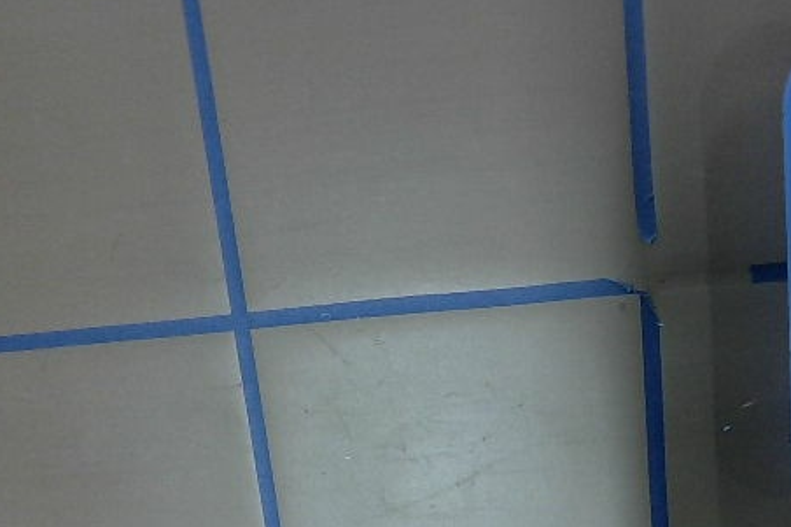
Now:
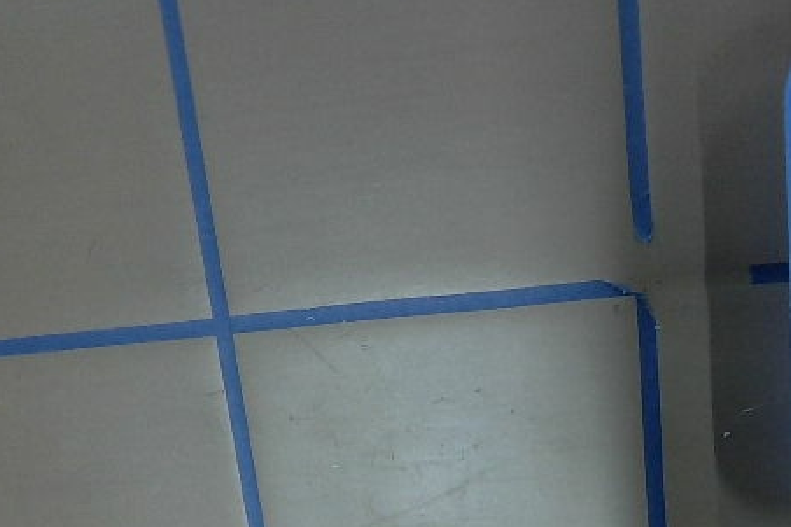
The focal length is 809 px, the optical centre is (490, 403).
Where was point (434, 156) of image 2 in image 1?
[446, 158]
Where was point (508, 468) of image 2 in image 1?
[516, 460]
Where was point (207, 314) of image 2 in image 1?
[226, 310]
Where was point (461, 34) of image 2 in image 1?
[472, 41]
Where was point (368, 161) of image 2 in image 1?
[382, 163]
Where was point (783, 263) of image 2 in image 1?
[781, 263]
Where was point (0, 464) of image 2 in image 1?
[24, 455]
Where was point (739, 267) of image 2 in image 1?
[740, 266]
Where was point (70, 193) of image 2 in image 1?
[95, 193]
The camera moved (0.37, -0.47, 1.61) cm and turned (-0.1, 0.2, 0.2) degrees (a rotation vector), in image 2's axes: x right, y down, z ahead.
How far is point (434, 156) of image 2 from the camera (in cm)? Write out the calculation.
Match in image 1: (446, 158)
Lens distortion: small
With the camera's turn undone = (446, 158) rotated by (0.1, -0.2, -0.2) degrees = (442, 157)
Parallax in x = 442 - 434 = 8 px, too small to triangulate
Depth ≈ 43.8 cm
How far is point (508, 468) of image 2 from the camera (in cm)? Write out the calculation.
Match in image 1: (516, 460)
Lens distortion: small
With the camera's turn undone = (516, 460) rotated by (0.1, -0.2, -0.2) degrees = (513, 458)
Parallax in y = 458 - 468 = -10 px
Pixels from centre = 458 - 403 = 55 px
Depth = (focal length · move down - pixels from centre · move ahead) / parallax = (809 · (-0.47) - 55 · 1.61) / (-10) = (-380.23 - 88.55) / (-10) = -468.78 / (-10) = 46.9 cm
